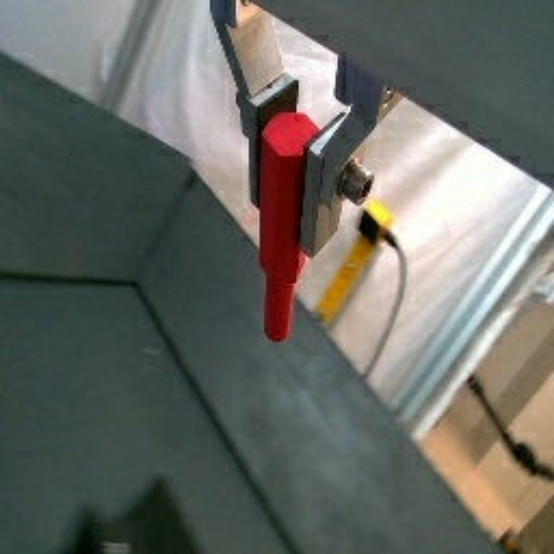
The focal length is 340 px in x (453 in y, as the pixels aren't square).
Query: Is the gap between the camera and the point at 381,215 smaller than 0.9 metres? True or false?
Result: true
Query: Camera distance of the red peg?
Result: 0.138 metres
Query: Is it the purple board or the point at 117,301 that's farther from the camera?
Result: not in view
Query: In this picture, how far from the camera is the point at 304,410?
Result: 0.496 metres
